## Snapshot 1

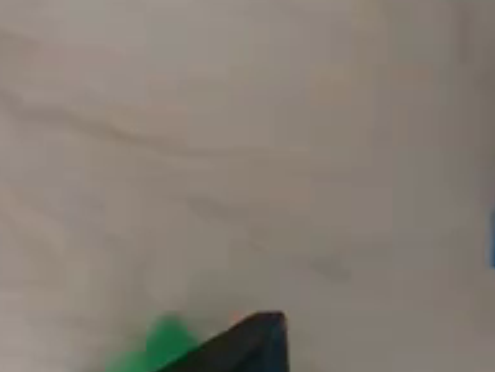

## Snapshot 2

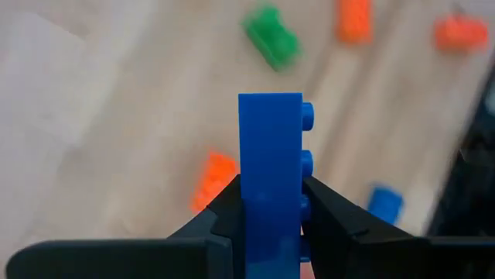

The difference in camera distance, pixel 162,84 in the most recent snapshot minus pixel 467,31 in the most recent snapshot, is -6.2 cm.
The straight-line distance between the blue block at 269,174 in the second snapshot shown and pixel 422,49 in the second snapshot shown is 36.1 cm.
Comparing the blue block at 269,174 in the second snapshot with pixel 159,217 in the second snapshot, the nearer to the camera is the blue block at 269,174 in the second snapshot.
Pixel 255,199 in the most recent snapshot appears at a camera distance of 8.2 cm.
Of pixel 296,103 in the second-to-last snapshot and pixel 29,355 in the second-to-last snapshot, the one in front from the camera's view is pixel 296,103 in the second-to-last snapshot.
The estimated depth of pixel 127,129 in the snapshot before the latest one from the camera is 15.8 cm.
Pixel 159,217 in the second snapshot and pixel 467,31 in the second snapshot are 43.9 cm apart.
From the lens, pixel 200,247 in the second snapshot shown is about 3.6 cm away.
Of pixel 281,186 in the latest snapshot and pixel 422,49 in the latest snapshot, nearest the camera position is pixel 281,186 in the latest snapshot.
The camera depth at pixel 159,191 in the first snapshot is 16.0 cm.
